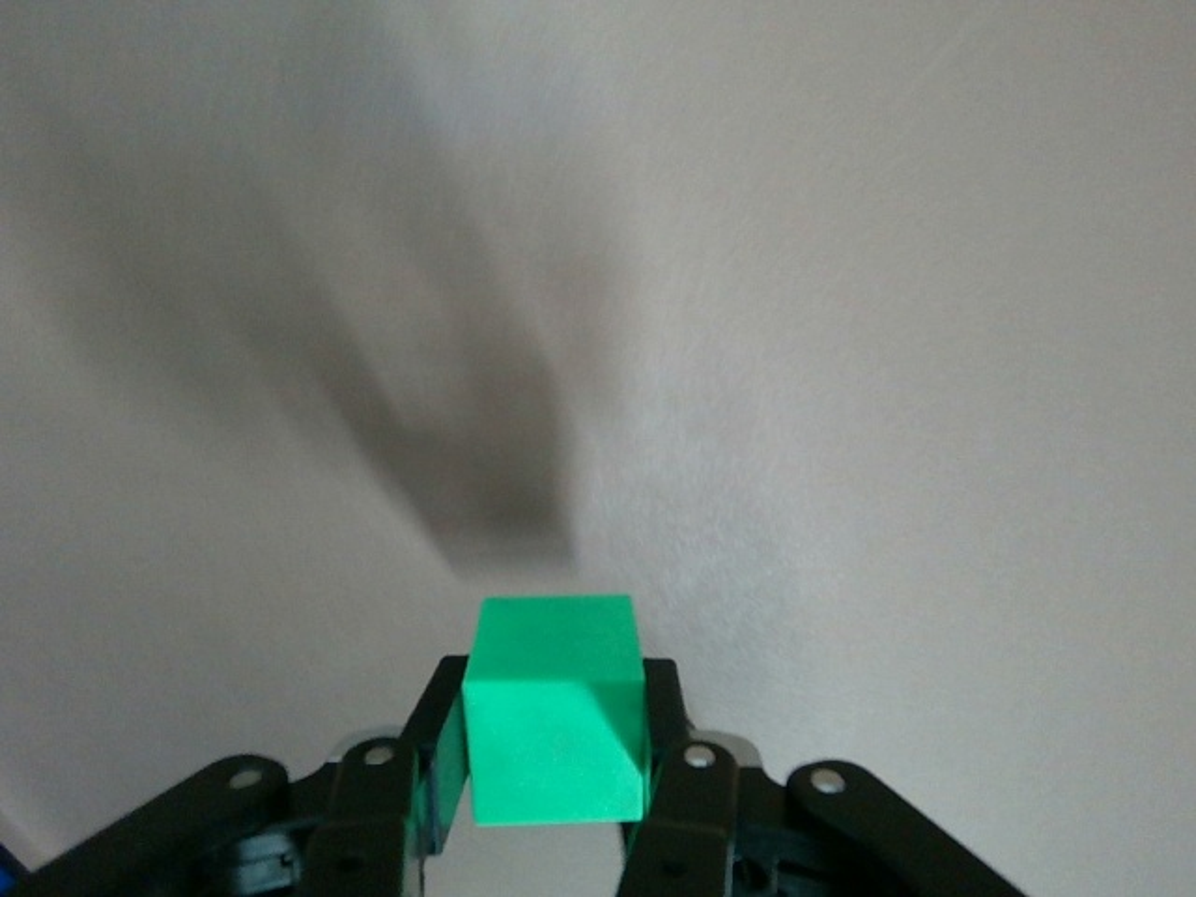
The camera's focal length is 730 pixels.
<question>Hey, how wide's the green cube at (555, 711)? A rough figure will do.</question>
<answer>3 cm</answer>
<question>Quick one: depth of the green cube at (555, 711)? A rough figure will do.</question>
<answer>14 cm</answer>
